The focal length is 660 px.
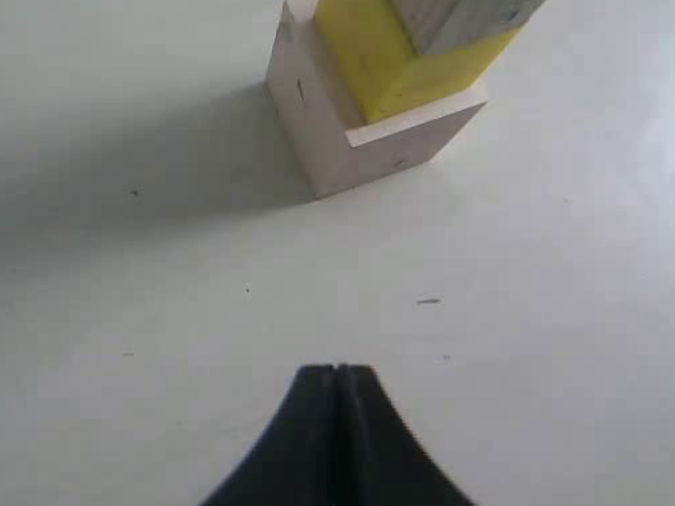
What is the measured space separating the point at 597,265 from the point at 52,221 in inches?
12.59

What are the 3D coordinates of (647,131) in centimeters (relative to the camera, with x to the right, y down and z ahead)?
(21.1, -8.3, 45.3)

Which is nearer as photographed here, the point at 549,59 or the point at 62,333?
the point at 62,333

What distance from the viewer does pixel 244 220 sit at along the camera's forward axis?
1.211 feet

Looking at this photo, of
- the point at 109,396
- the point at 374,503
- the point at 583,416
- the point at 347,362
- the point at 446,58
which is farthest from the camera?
the point at 583,416

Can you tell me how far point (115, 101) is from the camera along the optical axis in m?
0.370

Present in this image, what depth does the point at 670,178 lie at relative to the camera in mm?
446

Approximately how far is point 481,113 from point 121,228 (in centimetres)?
23.4

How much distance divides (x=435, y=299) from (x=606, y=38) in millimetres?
237

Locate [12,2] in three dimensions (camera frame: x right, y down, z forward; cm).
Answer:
(-18.3, -14.1, 37.1)

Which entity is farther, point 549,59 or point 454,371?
point 549,59

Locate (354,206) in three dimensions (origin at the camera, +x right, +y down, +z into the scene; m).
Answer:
(0.010, -0.027, 0.387)

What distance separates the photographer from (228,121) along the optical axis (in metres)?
0.383

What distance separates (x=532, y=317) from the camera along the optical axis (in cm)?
39.5

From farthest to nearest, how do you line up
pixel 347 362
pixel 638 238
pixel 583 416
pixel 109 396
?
pixel 638 238, pixel 583 416, pixel 347 362, pixel 109 396

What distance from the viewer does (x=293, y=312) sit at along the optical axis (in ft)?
1.187

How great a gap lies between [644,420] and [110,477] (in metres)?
0.298

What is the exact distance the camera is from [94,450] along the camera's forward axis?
1.054 feet

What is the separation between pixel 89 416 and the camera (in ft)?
1.064

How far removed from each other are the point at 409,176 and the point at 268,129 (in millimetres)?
89

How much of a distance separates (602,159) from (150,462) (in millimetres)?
332

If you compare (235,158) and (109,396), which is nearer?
(109,396)

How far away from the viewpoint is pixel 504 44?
28.1 cm
